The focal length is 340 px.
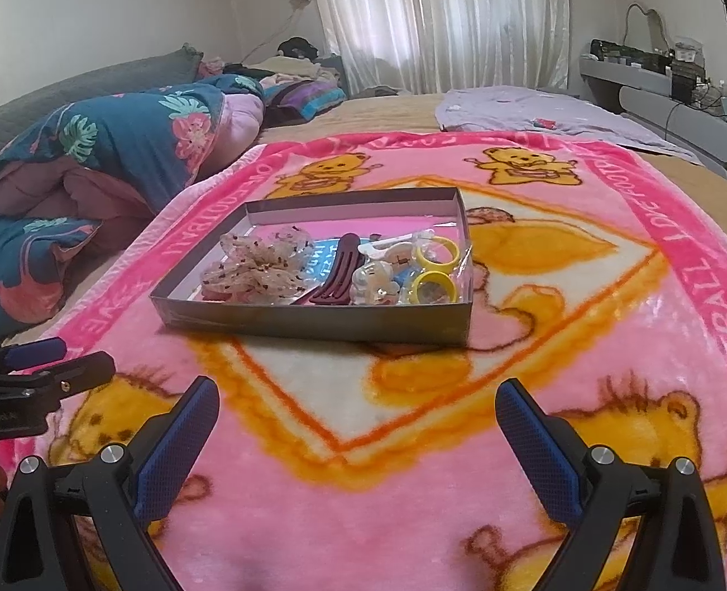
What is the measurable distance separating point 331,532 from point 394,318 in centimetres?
15.0

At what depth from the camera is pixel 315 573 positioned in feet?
0.435

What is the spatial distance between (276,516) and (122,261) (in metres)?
0.511

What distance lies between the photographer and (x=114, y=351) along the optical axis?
30.0 centimetres

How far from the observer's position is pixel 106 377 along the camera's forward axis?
14.9cm

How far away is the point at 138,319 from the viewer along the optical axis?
13.53 inches

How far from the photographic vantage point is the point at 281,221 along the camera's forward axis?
47.1 cm

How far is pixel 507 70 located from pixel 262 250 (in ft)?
9.253

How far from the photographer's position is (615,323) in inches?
9.14

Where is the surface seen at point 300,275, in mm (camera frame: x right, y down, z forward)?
(-60, -19, 319)

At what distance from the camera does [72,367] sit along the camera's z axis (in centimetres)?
12.7

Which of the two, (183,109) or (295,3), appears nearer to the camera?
(183,109)

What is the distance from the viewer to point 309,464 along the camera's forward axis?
0.610 feet

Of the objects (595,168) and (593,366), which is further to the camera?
(595,168)

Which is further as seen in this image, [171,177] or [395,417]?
[171,177]

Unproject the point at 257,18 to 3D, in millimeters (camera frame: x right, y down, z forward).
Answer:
(-892, -2344, 2097)

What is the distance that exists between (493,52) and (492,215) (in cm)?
258.5

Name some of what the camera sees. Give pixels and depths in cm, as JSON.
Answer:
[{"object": "shallow grey cardboard tray", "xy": [316, 323], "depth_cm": 26.3}, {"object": "sheer speckled fabric bow", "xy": [260, 266], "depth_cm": 31.2}]
